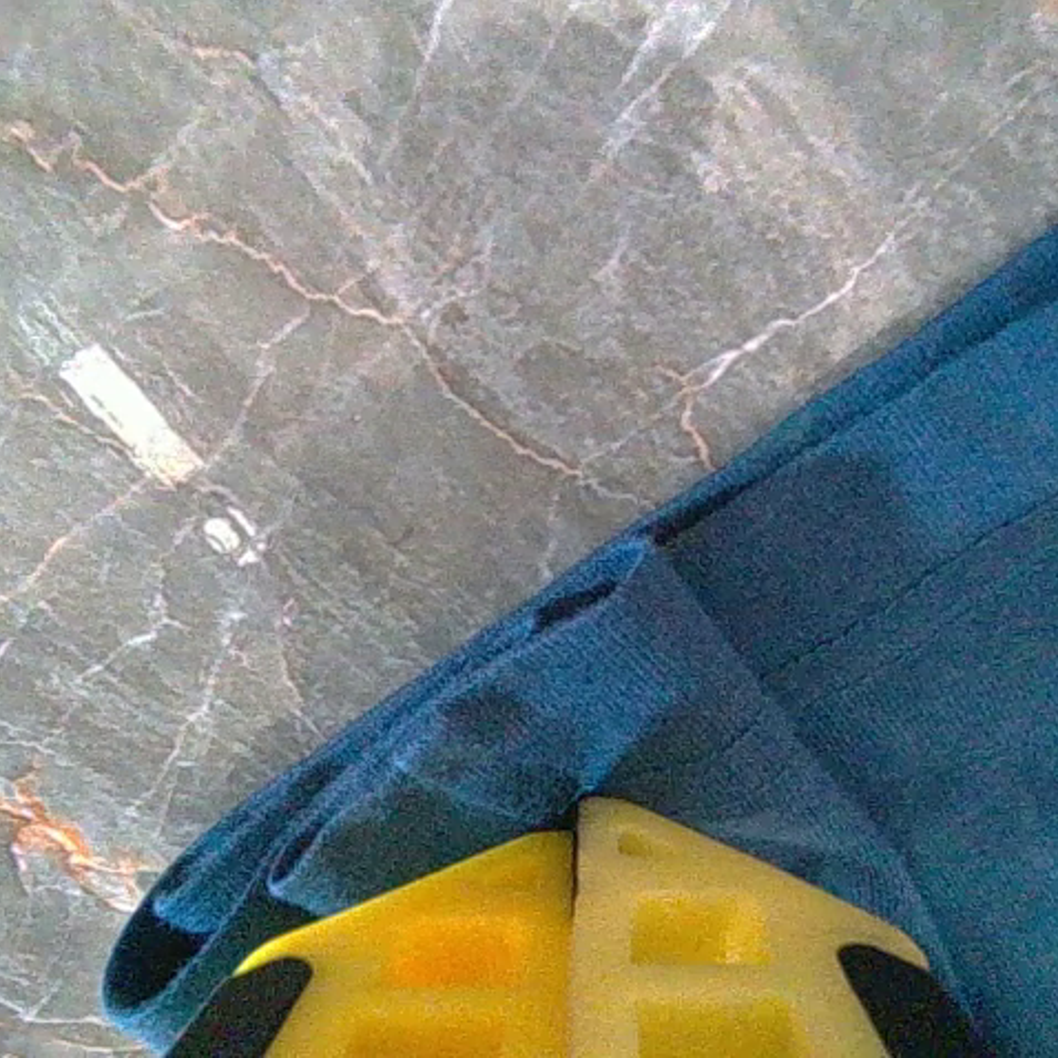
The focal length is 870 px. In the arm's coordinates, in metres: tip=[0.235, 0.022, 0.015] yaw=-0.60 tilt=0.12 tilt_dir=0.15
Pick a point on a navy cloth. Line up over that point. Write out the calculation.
Navy cloth: pixel (946, 654)
Going straight down, the gripper lands at: (570, 807)
Gap right in the image: about 0.040 m
Gap up in the image: about 0.019 m
Image right, in the arm's axes = (cos(yaw), sin(yaw)) = (cos(-0.60), sin(-0.60)) = (0.825, -0.565)
Image up, in the arm's axes = (-sin(yaw), cos(yaw)) = (0.565, 0.825)
Move = gap right * image right + gap up * image up = 0.040 * (0.825, -0.565) + 0.019 * (0.565, 0.825) = (0.044, -0.007) m
Target = tip + move = (0.235, 0.022) + (0.044, -0.007) = (0.279, 0.015) m
Distance to move = sqrt(0.044^2 + (-0.007)^2) = 0.045 m
Lined up before the move (within 0.02 m)? 0.045 >= 0.02, so no
